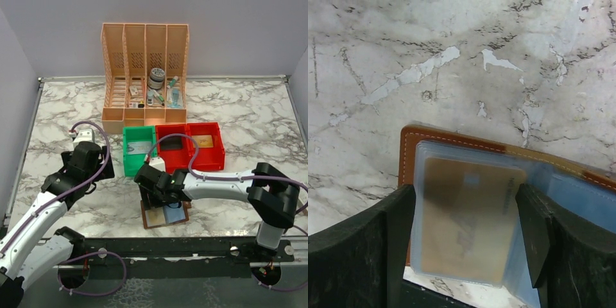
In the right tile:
Question: Measure how far the tan credit card at column 466, row 218 is from the gripper's fingertips. Use a full sentence.
Answer: The distance from the fingertips to the tan credit card at column 466, row 218 is 0.9 inches.

